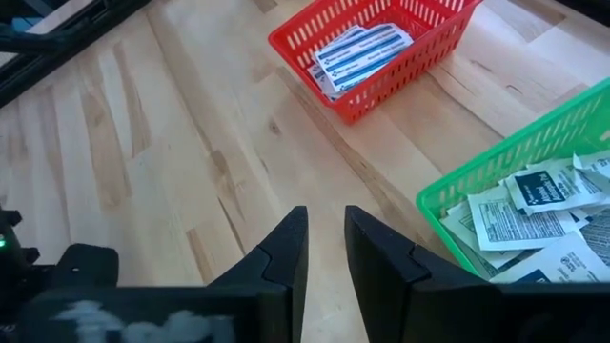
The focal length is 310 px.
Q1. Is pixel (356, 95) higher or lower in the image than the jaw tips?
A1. In the image, pixel (356, 95) appears higher than the jaw tips.

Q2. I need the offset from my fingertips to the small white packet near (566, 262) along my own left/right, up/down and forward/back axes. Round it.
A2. Move the gripper 5 in right, 2 in down and 2 in forward.

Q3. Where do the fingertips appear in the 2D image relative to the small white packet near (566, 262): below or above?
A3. The fingertips appear above the small white packet near (566, 262) in the 2D image.

